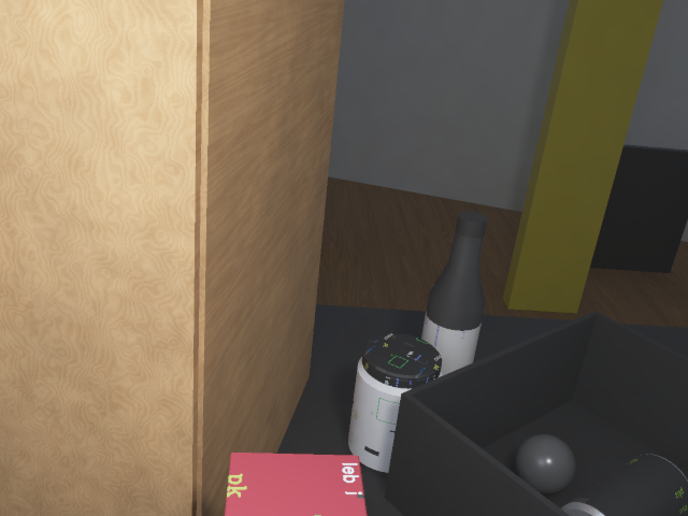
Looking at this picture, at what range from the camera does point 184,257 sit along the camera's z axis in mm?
382

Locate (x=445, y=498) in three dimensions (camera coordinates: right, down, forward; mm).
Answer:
(86, 203, 594)

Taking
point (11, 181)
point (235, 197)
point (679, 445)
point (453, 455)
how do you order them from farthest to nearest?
point (679, 445), point (453, 455), point (235, 197), point (11, 181)

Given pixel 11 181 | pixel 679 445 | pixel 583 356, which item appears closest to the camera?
pixel 11 181

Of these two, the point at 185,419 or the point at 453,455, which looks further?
the point at 453,455

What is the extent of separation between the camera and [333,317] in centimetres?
95.9

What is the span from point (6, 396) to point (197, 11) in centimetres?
27.9

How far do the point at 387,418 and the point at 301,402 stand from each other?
151 millimetres

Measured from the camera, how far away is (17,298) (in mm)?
416

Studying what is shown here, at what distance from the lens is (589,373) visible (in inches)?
31.80

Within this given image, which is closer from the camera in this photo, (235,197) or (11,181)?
(11,181)

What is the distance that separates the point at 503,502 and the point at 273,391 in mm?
220

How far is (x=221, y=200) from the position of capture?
1.310 feet

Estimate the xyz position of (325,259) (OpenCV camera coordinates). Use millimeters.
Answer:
(-74, 6, 2754)

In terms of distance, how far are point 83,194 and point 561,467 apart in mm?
497

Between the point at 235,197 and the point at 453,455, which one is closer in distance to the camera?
the point at 235,197

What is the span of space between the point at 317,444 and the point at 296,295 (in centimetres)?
16.8

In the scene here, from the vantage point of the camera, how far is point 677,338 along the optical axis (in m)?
1.003

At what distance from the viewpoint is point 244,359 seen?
513mm

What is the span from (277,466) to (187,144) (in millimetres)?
178

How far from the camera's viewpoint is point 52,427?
453 mm

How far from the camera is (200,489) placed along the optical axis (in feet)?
1.511

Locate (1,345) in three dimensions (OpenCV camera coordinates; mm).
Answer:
(-211, 54, 433)
